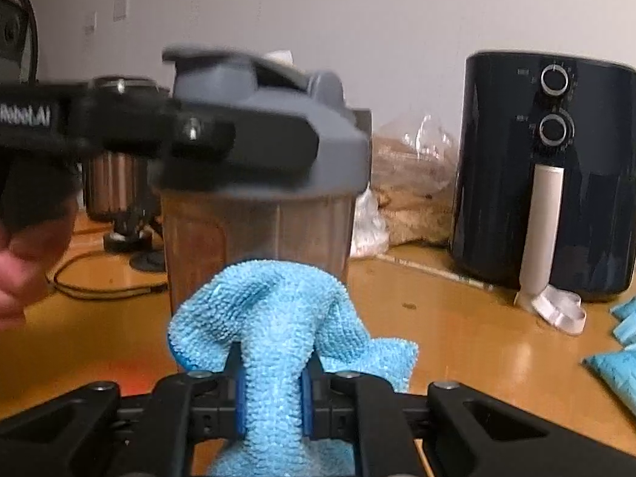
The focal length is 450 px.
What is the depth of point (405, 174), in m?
0.81
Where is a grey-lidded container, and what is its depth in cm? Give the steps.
Pixel: (223, 215)
Endpoints: (151, 179), (368, 179)
Apparent size = 368 - 151 = 217 px
Physical size ≈ 8.1 cm
Distance = focal length · physical size / apparent size = 450 · 8.1 / 217 = 16.8 cm
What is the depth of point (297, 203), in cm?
15.5
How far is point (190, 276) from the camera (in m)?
0.17
